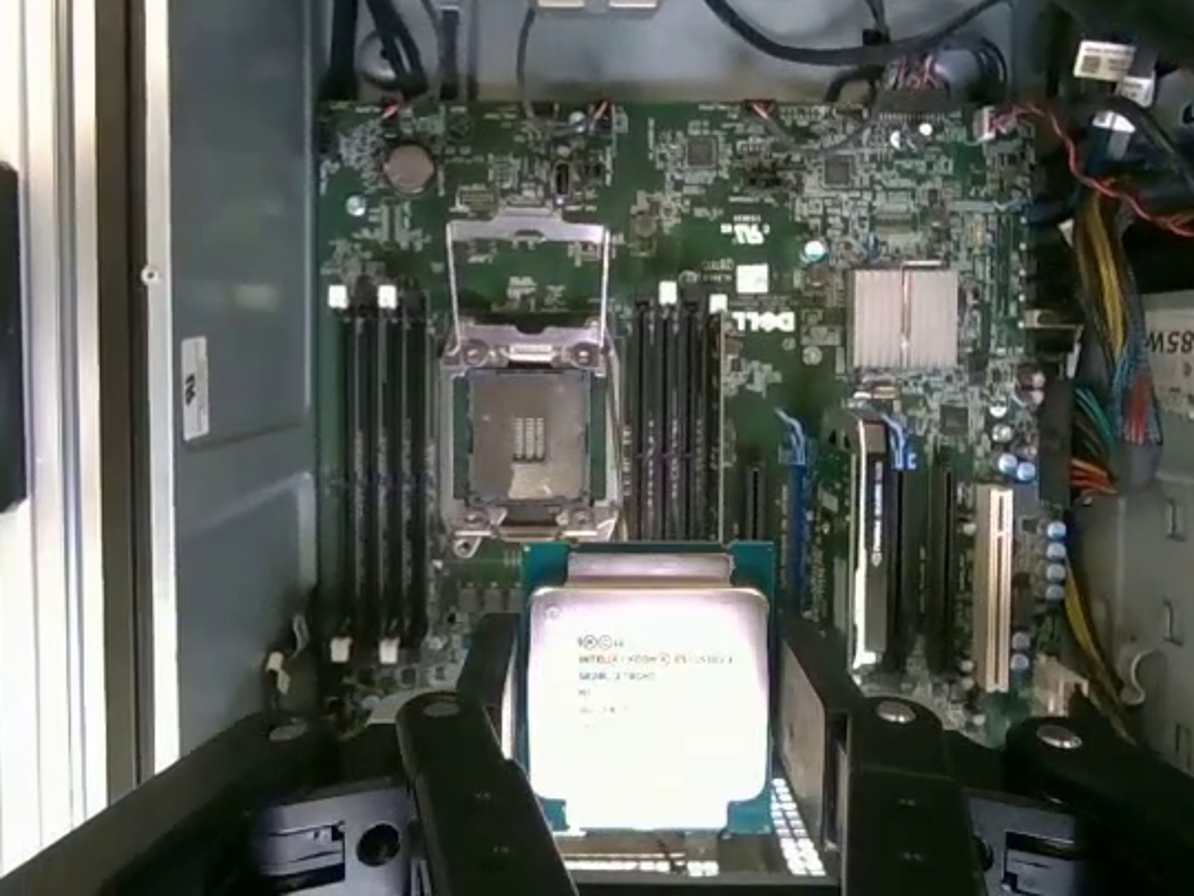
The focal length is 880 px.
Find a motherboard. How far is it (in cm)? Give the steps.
Position in the image: (615, 321)
Opposite edges: (319, 415), (1035, 424)
Apparent size = √((1035 − 319)² + (424 − 415)²) = 716 px
Actual size ≈ 30.7 cm
Depth = focal length × actual size / apparent size = 880 × 30.7 / 716 = 37.7 cm
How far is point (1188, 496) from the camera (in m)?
0.31
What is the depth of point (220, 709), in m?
0.28
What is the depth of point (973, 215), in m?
0.37
